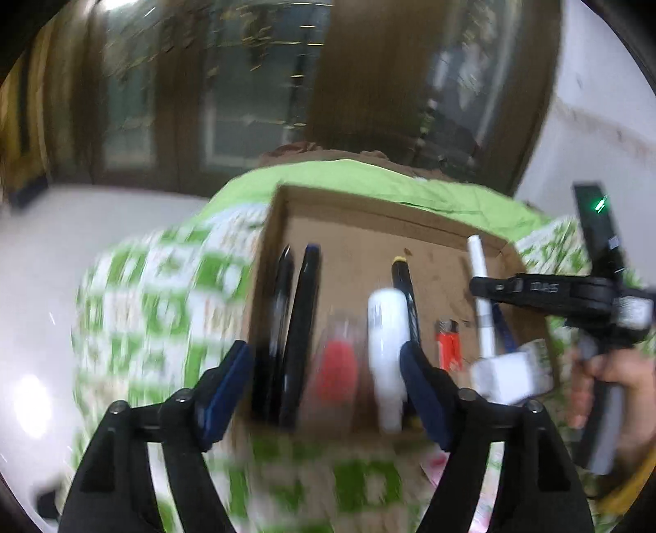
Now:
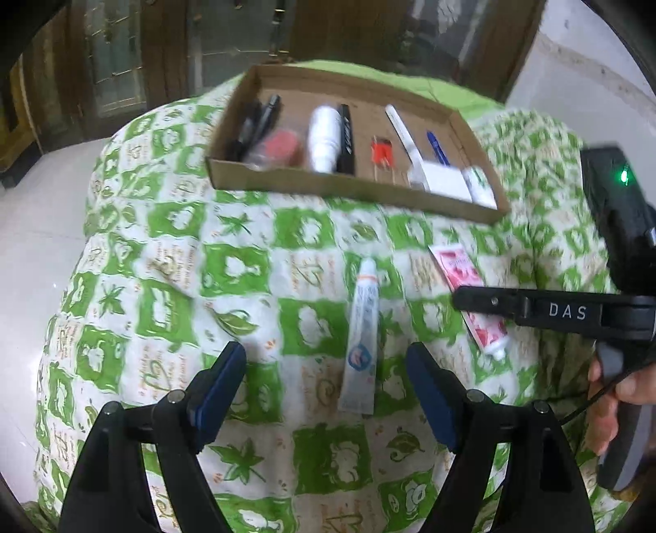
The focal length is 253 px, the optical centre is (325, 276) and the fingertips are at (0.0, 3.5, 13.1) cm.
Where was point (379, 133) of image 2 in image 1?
[442, 305]
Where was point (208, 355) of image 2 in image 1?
out of view
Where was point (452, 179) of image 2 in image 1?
[519, 370]
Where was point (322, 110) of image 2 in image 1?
[387, 296]
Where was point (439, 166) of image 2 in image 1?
[509, 357]
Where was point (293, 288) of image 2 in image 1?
out of view
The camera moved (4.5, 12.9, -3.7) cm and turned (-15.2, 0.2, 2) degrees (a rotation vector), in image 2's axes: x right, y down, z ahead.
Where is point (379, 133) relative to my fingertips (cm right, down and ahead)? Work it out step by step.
Match in image 1: (442, 305)
Lens distortion: too large to triangulate
Estimated depth ~ 25.7 cm
Right of the camera ~ 6.3 cm
Down from the camera ~ -16.8 cm
Offset = (right, down, depth) - fingertips = (6.3, -16.8, 25.7) - (0.0, 3.5, 13.1) = (6.3, -20.3, 12.6) cm
Between the fingers? no
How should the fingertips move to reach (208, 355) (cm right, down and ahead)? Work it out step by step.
Match in image 1: out of view, so can't triangulate
Estimated depth ~ 12.0 cm
Right of the camera ~ -6.2 cm
Down from the camera ~ 4.2 cm
Offset = (right, down, depth) - fingertips = (-6.2, 4.2, 12.0) - (0.0, 3.5, 13.1) = (-6.2, 0.7, -1.1) cm
Between the fingers? no
